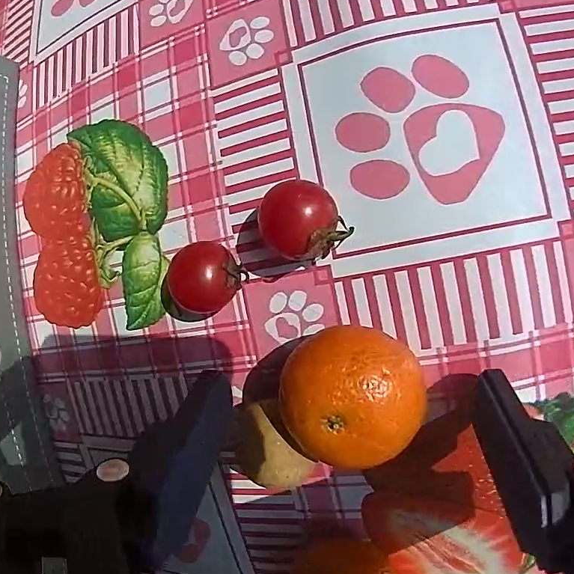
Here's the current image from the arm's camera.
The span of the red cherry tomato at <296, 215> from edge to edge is 2.2 centimetres.
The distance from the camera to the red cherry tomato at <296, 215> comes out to 12.1 centimetres.
